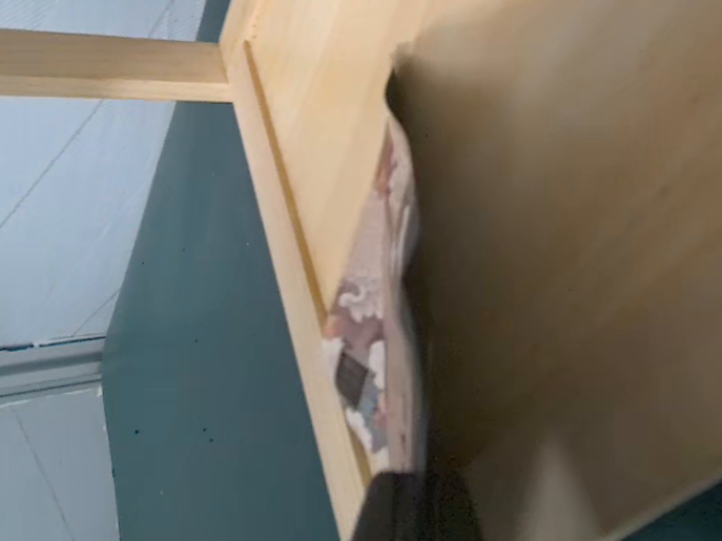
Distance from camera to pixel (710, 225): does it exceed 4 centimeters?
yes

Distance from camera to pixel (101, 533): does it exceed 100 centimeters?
no

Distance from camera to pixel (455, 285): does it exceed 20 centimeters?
no

